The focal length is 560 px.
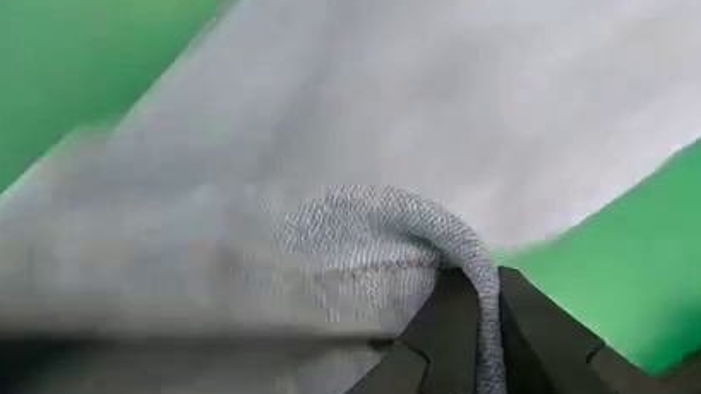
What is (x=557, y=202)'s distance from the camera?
11.06 inches

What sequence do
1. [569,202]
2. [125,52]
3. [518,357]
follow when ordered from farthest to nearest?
[569,202] → [125,52] → [518,357]

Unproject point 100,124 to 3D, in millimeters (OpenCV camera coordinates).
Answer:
(-93, -27, 220)

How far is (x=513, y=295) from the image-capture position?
87 millimetres

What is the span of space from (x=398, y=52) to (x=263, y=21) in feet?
0.192

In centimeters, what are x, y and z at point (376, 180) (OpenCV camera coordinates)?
(1.2, -0.7, 25.4)

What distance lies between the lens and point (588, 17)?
25.8 cm

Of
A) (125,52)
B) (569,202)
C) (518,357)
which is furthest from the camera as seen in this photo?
(569,202)

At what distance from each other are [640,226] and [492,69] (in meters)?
0.132

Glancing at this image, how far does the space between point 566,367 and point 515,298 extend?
22 mm

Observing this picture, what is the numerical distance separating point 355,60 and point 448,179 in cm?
7.0

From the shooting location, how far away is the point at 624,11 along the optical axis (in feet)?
0.858

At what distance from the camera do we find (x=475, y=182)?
266 millimetres

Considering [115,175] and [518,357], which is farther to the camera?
[115,175]

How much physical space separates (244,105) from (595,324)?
0.230 meters

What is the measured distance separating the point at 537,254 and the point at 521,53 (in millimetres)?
105

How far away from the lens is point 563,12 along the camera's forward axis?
25.5cm

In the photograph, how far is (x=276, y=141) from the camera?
0.786ft

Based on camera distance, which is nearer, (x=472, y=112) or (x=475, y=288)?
(x=475, y=288)

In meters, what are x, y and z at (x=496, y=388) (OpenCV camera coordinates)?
(0.023, 0.030, 0.086)

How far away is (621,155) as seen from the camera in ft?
0.928

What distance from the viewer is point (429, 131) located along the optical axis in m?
0.254

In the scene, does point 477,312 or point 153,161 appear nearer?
point 477,312
